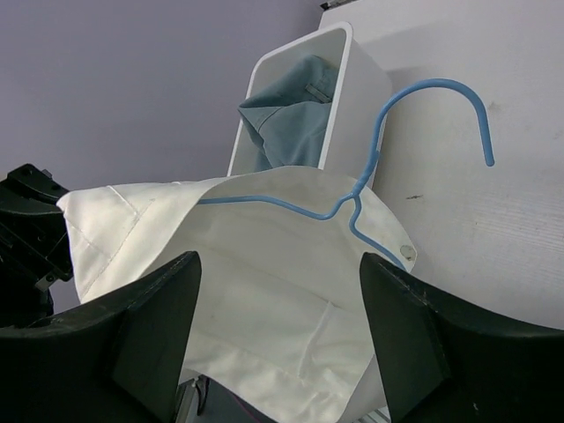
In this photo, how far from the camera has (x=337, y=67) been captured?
2.124 ft

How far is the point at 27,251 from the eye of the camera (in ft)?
0.954

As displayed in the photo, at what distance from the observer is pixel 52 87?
62.1 centimetres

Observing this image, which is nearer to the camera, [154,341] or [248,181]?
[154,341]

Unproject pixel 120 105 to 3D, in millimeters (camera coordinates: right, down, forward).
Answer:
(-322, -211, 694)

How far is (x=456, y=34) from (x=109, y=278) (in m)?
0.633

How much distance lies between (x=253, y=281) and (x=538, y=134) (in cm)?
43.3

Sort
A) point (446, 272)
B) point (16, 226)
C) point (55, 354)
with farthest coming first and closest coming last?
point (446, 272), point (16, 226), point (55, 354)

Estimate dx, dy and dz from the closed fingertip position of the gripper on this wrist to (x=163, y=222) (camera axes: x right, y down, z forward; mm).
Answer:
(-72, -11, 73)

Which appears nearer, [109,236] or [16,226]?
[109,236]

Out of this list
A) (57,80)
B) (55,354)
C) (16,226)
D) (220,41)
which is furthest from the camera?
(220,41)

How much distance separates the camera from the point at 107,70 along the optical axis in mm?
668

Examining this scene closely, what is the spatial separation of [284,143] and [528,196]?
36.4cm

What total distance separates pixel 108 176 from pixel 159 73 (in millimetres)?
241

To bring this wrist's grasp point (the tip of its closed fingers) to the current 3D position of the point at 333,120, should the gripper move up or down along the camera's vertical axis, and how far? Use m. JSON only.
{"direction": "up", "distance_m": 0.151}

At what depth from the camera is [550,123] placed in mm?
441

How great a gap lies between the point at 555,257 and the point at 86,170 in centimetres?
77.4

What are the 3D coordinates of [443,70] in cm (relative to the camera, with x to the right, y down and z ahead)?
(27.4, -23.4, 57.7)

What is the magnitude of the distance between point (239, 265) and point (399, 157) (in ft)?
1.466

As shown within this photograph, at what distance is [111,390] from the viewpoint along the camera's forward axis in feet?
0.244

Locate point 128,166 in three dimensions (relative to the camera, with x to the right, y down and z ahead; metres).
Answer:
(-0.321, -0.093, 0.729)

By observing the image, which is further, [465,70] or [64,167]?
[64,167]

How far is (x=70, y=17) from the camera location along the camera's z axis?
61.4cm

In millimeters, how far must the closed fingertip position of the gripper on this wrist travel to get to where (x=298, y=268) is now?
115

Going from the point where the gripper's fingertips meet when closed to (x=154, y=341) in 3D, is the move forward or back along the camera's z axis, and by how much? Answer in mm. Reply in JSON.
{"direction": "back", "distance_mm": 51}

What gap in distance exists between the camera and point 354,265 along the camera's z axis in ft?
0.854

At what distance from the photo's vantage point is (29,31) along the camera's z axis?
23.03 inches
